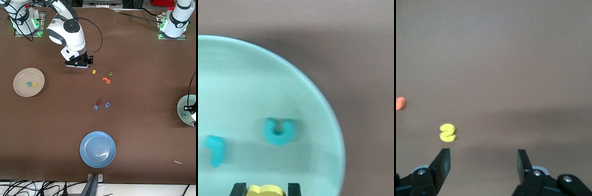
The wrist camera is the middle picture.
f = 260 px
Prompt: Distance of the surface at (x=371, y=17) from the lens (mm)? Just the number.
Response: 189

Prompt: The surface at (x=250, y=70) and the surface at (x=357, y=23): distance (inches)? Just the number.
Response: 3.4

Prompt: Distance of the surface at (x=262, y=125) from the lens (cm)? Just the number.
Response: 20.7

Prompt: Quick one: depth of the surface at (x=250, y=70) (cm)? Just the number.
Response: 18.9

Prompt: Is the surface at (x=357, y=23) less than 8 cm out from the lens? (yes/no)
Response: No.

